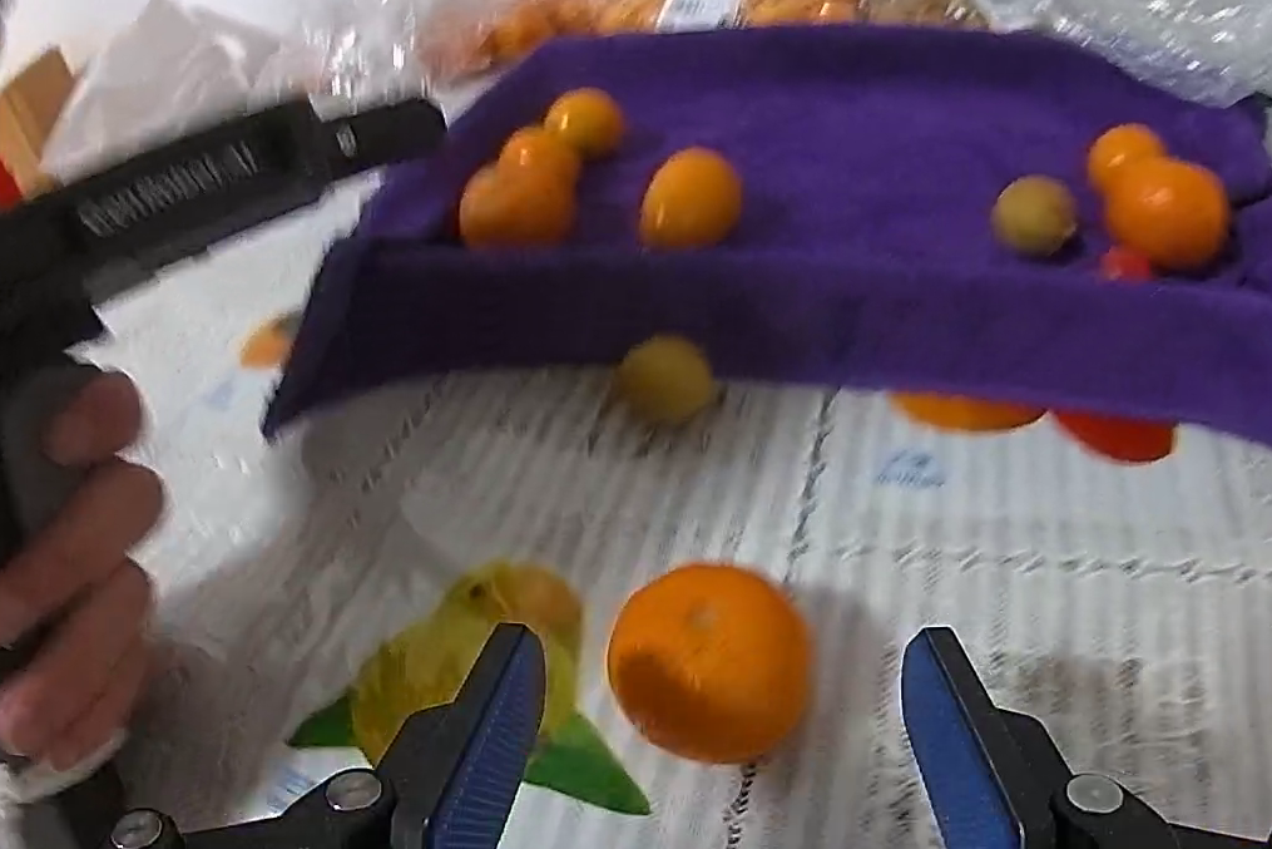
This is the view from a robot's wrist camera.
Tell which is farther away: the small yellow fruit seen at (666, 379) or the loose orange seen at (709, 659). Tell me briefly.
The small yellow fruit is farther.
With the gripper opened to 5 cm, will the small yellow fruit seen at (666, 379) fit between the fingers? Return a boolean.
true
